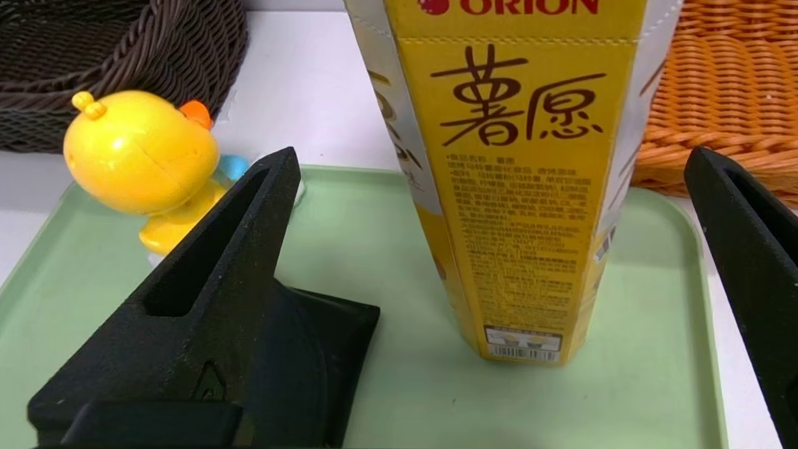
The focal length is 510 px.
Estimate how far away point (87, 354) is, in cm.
6.6
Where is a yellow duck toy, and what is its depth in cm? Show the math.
Location: (141, 149)
Edge pixels: (98, 200), (188, 102)
Apparent span = √((188 − 98)² + (200 − 102)²) = 133 px
Actual span ≈ 5.7 cm
Depth = focal length × actual span ÷ apparent span = 510 × 5.7 ÷ 133 = 21.9 cm
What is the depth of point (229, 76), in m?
0.373
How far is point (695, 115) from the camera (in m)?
0.301
